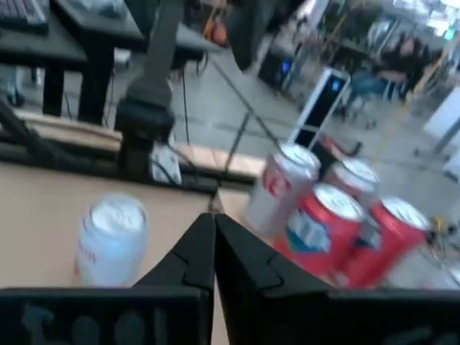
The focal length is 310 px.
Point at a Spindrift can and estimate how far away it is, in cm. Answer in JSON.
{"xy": [316, 243], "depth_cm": 32.1}
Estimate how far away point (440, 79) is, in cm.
420.5
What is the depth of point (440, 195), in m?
3.474
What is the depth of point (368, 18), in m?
4.081
